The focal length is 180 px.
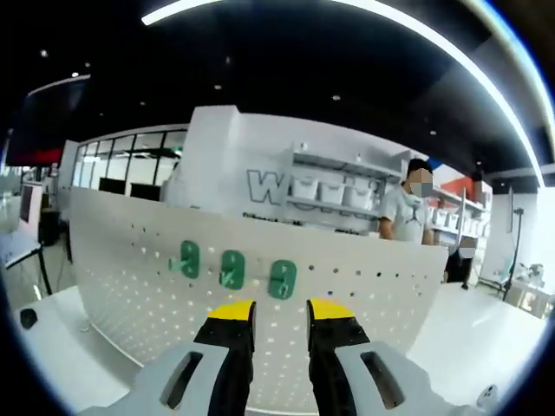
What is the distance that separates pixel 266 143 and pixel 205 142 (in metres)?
0.947

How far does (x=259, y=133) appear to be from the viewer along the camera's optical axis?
104.39 inches

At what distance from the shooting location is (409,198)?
3.923 feet

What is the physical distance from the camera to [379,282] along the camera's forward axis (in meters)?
0.174

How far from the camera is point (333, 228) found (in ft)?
8.458

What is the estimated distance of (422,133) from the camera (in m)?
2.083

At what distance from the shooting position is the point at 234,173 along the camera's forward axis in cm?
268.6

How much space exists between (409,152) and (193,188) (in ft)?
10.386

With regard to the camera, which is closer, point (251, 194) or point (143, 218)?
point (143, 218)

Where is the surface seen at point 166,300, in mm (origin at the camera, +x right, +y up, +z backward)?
(-150, -112, -188)

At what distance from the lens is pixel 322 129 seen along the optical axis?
259.6cm

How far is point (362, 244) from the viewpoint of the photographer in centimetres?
17.4

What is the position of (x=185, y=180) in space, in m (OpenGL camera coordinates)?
(-1.436, 0.513, -2.461)

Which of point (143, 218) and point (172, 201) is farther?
point (172, 201)

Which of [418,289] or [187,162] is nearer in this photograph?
[418,289]

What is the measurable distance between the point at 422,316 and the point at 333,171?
101.23 inches

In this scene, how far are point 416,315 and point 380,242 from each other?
136 mm
